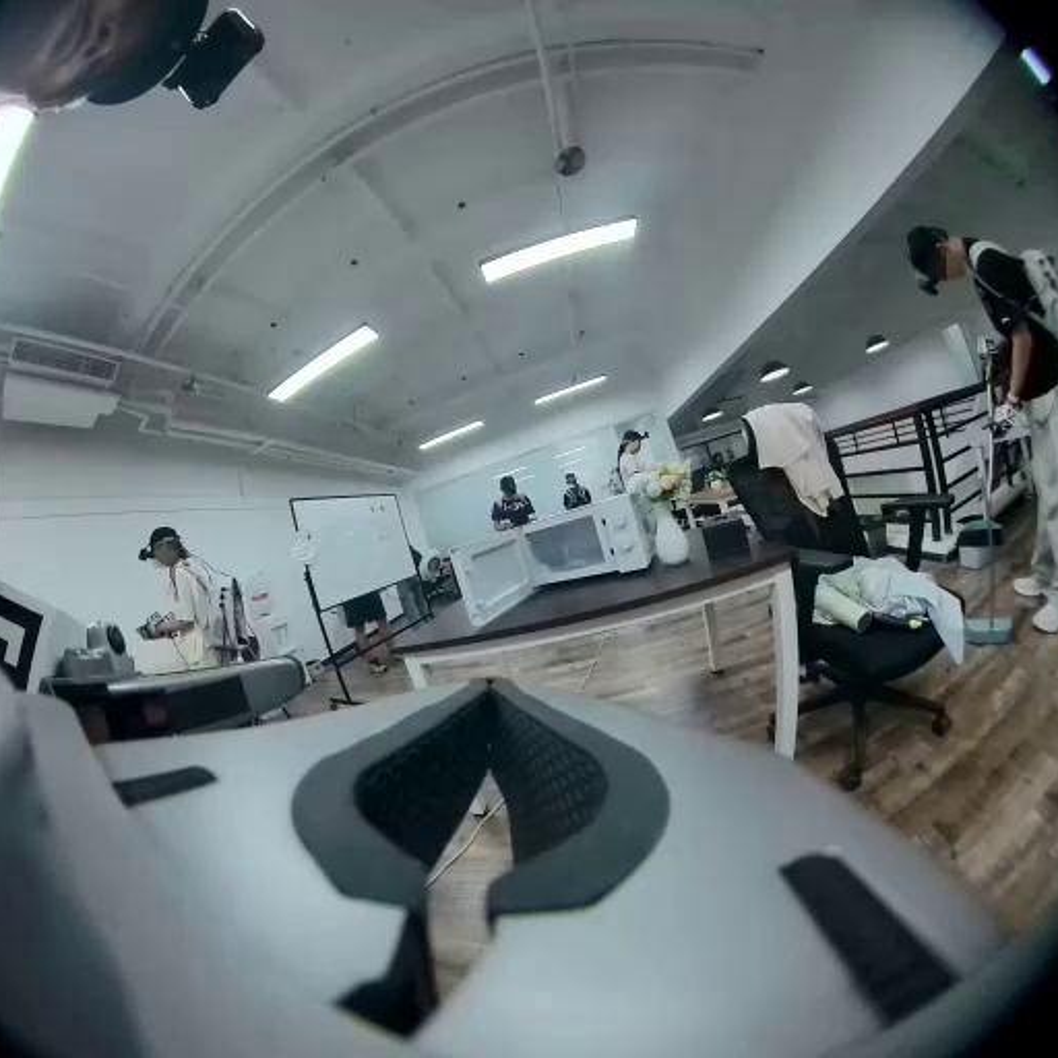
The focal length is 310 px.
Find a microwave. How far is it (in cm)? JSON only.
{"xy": [602, 538], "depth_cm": 102.7}
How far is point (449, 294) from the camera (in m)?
3.13
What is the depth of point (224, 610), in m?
1.64
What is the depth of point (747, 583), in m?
0.66
